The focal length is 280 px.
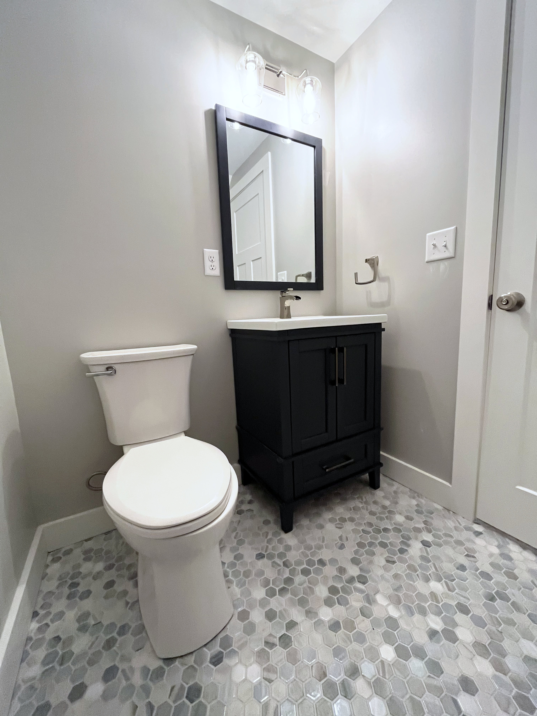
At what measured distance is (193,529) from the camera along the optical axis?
63cm

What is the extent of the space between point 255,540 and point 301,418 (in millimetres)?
501

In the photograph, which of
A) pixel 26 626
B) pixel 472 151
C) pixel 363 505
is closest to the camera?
pixel 26 626

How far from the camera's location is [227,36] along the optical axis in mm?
1204

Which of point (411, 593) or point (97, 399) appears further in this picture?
point (97, 399)

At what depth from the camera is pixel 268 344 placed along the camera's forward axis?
1050mm

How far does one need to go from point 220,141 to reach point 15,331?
1101 mm

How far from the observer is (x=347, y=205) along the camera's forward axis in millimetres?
1488

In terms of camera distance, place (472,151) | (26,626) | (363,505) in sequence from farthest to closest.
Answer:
(363,505)
(472,151)
(26,626)

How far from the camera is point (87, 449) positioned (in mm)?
1103

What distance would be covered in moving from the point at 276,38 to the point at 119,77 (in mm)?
798

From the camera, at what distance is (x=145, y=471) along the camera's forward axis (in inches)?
32.0

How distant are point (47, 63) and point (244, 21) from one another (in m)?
0.86

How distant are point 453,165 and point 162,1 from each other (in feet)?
4.20

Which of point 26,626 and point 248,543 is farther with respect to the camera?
point 248,543

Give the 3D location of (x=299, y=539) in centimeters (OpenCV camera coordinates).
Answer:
(12, 69, 106)

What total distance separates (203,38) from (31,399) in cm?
159

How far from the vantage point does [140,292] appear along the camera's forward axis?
1136 mm

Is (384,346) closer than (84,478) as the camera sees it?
No

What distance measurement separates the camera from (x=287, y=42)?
1.33m

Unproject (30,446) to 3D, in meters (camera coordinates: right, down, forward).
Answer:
(-0.87, 0.32, 1.01)

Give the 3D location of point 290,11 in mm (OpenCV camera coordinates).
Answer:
(96, -1512, 1214)

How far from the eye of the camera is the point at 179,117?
114 centimetres
